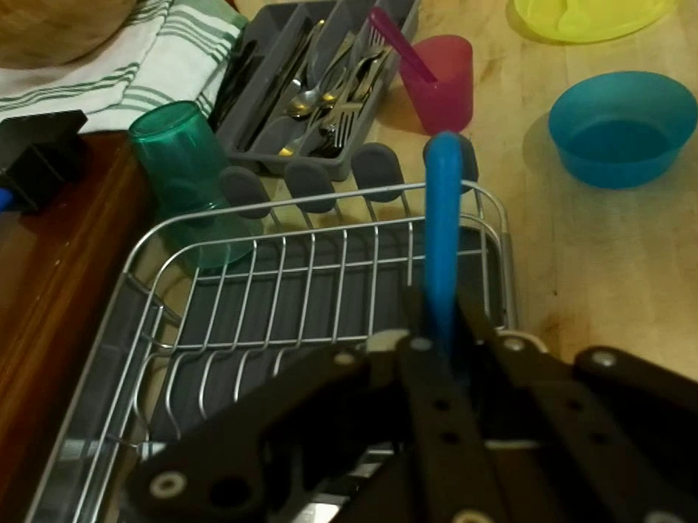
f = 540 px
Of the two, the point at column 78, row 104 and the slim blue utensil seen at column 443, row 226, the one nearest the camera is the slim blue utensil seen at column 443, row 226.
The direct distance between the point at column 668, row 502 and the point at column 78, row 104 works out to 598 millimetres.
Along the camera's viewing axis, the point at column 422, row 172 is 587 millimetres out.
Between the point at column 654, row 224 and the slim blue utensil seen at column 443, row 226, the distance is 399 millimetres.
